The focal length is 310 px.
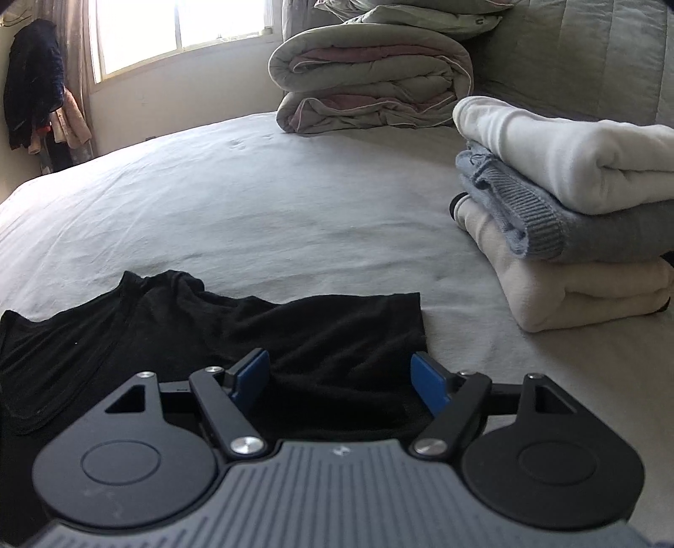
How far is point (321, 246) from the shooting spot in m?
0.26

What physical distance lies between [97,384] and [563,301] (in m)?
0.29

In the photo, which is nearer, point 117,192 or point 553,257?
point 553,257

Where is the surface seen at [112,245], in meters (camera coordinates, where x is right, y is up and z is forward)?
(-0.276, 0.040, 0.306)

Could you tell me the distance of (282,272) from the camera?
0.775 feet

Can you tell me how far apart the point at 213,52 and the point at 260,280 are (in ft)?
7.11

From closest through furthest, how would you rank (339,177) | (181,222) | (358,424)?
(358,424) < (181,222) < (339,177)

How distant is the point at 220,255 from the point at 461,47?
0.74m

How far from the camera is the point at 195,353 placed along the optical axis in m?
0.17

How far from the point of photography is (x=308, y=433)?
0.423 feet

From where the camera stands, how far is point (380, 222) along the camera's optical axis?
0.29 metres

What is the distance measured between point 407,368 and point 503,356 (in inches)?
2.37

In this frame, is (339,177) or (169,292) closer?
(169,292)

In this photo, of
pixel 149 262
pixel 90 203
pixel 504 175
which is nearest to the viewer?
pixel 504 175

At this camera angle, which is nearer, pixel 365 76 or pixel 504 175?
pixel 504 175

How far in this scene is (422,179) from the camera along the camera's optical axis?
0.37m

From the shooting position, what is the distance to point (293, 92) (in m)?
0.64

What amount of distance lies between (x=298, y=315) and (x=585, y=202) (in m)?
0.18

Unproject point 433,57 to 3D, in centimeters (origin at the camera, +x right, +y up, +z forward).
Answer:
(22.3, 52.8, 58.3)

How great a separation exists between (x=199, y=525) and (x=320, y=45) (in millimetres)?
755

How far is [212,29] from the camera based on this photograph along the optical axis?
1540 mm

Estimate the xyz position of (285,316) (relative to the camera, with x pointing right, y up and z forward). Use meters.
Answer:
(-0.033, -0.023, 0.188)

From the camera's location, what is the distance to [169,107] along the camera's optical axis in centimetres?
168.3
